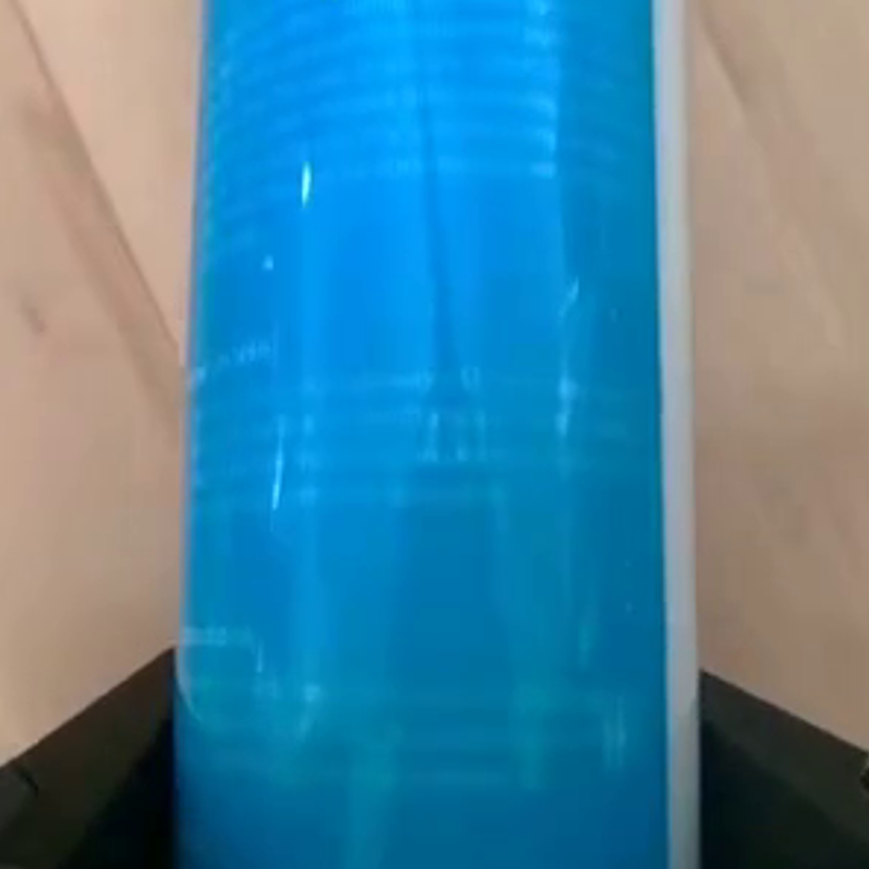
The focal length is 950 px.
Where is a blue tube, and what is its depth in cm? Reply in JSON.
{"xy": [441, 797], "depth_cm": 7.6}
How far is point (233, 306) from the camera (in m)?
0.087
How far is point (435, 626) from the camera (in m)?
0.078
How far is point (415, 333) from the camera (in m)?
0.081
